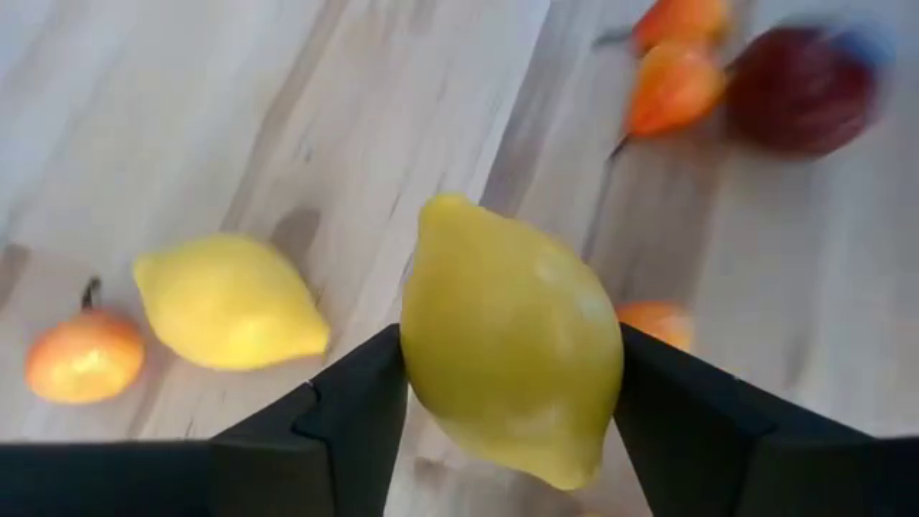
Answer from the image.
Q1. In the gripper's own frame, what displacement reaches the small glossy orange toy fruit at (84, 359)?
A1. Left: 0.137 m, down: 0.028 m, forward: 0.033 m

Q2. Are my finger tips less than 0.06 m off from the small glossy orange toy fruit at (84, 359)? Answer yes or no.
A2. No

